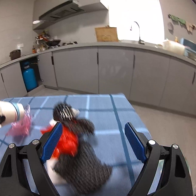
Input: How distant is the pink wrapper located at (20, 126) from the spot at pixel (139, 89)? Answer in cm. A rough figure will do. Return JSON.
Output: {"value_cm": 115}
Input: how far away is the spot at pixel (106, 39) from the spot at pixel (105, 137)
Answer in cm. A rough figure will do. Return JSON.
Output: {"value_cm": 146}
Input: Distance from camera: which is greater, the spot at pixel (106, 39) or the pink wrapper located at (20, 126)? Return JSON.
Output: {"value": "spot at pixel (106, 39)"}
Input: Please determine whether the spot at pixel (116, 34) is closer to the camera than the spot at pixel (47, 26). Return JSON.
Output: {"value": true}
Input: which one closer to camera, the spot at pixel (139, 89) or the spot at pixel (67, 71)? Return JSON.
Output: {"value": "spot at pixel (139, 89)"}
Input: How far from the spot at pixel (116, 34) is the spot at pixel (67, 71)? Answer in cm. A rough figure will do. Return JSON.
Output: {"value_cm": 97}
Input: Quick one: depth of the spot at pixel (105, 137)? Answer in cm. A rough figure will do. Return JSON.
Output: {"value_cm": 25}
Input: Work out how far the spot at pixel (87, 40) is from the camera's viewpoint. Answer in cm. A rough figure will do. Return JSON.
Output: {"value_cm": 152}
